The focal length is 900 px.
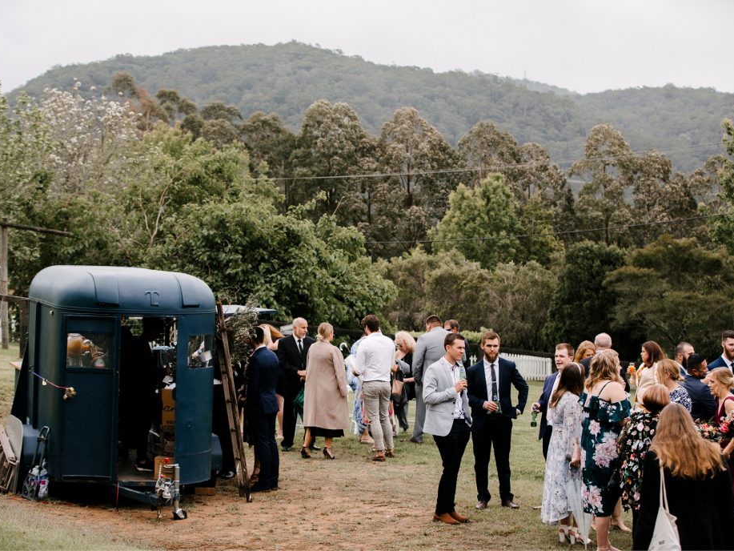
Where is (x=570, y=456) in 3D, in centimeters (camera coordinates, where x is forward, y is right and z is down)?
(852, 192, 171)

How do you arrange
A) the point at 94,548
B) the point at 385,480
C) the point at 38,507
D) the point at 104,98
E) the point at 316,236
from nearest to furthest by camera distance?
the point at 94,548 → the point at 38,507 → the point at 385,480 → the point at 316,236 → the point at 104,98

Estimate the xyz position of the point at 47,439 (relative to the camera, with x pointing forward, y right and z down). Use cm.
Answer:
(954, -337, 173)

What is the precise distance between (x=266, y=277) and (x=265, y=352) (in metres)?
13.3

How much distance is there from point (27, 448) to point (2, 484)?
663 millimetres

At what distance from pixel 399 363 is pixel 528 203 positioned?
52.9 meters

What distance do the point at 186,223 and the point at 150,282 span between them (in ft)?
51.1

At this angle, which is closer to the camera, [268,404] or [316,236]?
[268,404]

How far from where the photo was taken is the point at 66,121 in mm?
44345

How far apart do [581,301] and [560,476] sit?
125 feet

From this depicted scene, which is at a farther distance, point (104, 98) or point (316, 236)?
point (104, 98)

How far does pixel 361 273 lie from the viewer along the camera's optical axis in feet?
91.5

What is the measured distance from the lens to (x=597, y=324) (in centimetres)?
4543

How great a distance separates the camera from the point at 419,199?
230 ft

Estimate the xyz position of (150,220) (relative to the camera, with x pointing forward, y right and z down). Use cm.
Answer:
(2836, -678, -172)

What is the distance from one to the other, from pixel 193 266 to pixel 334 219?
627cm

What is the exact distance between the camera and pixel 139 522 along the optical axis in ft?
30.1

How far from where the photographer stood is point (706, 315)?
37133 mm

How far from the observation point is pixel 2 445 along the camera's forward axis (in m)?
10.1

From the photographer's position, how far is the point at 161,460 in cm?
959

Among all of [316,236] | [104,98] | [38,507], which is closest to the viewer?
[38,507]

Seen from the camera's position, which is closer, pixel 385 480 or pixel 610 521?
pixel 610 521

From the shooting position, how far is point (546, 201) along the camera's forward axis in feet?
229
